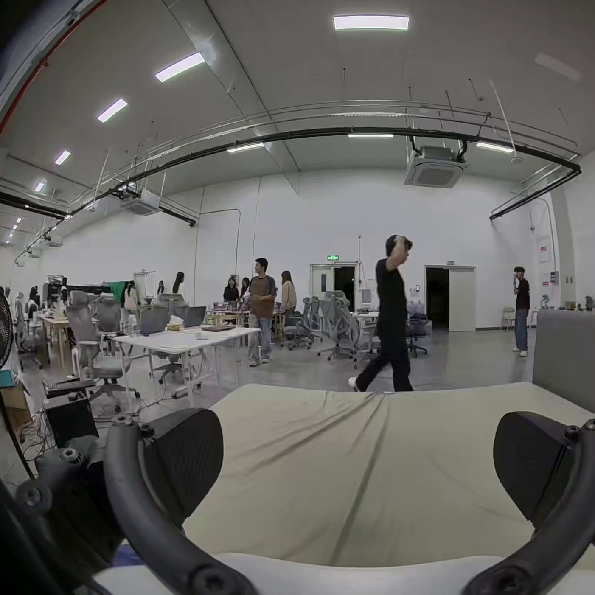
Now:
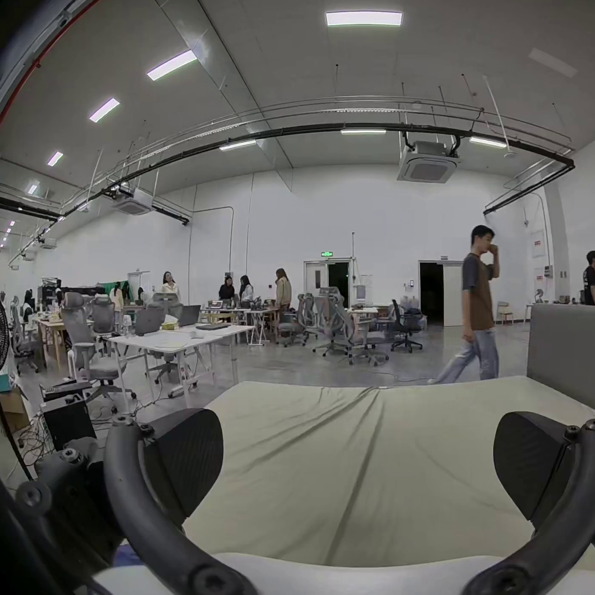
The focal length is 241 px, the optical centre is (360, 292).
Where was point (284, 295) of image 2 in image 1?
[289, 298]
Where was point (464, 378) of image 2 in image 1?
[469, 384]
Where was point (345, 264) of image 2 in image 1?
[351, 267]
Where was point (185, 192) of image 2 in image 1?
[192, 194]
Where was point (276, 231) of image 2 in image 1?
[282, 234]
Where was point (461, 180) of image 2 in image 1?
[468, 185]
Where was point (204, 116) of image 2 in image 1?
[212, 118]
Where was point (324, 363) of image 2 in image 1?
[329, 367]
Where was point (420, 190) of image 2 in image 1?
[427, 195]
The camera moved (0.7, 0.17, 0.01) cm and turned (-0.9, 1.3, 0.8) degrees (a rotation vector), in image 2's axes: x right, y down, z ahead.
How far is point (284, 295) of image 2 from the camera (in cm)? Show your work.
Same point in image 1: (289, 298)
Lens distortion: small
Without the rotation = (289, 298) rotated by (0.9, -1.3, -0.8) degrees = (283, 295)
Shift in x = 283 - 284 = -1 px, too small to triangulate
Estimated depth ≈ 541.9 cm
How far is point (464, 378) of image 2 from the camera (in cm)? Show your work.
Same point in image 1: (469, 384)
Lens distortion: too large to triangulate
Estimated depth ≈ 278.6 cm
